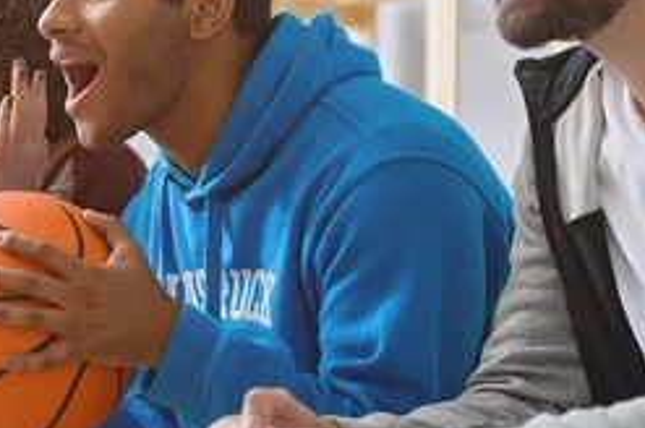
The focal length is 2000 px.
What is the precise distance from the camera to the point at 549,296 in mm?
1777

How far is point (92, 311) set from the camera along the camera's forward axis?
1.83 metres

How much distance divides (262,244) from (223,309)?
0.30ft

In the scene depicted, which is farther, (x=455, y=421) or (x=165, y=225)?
(x=165, y=225)

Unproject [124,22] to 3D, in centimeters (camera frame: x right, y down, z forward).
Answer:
(-22, -22, 223)

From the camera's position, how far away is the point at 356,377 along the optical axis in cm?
193

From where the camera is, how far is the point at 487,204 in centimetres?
208

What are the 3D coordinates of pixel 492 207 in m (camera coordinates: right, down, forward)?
(0.17, -0.01, 2.09)

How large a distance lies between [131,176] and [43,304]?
0.73 m

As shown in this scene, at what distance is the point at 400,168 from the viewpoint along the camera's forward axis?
79.6 inches

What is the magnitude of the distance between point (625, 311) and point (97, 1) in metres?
0.80

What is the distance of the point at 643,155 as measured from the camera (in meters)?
1.72

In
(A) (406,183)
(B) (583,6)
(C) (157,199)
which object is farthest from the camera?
(C) (157,199)

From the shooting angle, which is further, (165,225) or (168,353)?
(165,225)

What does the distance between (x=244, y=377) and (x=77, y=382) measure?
160mm

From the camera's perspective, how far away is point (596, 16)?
1.69 m

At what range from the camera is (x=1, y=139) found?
7.60ft

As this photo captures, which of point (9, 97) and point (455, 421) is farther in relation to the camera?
point (9, 97)

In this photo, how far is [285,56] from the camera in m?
2.23

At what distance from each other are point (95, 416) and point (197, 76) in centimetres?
49

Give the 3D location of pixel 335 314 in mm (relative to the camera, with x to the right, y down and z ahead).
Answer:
(13, 100, 1994)

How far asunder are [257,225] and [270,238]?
0.04 metres

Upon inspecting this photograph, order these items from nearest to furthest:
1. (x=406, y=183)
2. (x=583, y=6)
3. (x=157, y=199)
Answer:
1. (x=583, y=6)
2. (x=406, y=183)
3. (x=157, y=199)
